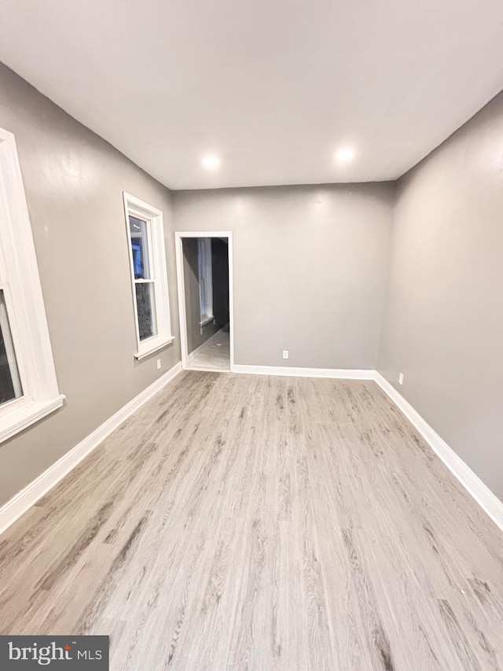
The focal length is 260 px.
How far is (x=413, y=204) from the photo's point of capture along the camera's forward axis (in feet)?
9.04

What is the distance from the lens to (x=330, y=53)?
4.45 feet

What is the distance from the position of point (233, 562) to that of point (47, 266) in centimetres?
210

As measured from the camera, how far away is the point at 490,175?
1711mm

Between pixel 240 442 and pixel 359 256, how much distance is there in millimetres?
2711

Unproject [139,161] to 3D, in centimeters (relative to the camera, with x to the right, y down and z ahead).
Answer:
(-114, -176, 265)

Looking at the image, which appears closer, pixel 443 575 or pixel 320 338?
pixel 443 575

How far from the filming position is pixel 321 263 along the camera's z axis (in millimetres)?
3467

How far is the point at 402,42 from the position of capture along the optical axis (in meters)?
1.29

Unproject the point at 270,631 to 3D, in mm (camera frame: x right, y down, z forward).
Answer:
(79, 1211, 1069)

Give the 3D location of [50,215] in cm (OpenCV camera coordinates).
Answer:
(-135, -81, 176)

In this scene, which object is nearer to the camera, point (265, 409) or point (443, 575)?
point (443, 575)

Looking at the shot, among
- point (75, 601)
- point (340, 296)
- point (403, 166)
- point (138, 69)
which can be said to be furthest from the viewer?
point (340, 296)

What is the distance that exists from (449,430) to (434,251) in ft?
5.03

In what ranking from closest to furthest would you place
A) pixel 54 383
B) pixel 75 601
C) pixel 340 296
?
pixel 75 601 → pixel 54 383 → pixel 340 296

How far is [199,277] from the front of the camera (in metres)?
4.64

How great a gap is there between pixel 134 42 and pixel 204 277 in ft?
14.4

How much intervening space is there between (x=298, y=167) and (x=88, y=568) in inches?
140

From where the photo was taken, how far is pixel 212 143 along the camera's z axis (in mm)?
2262

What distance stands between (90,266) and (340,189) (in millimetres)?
2975

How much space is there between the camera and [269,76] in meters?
1.52

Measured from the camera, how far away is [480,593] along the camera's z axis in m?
1.20

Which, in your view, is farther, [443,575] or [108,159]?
[108,159]
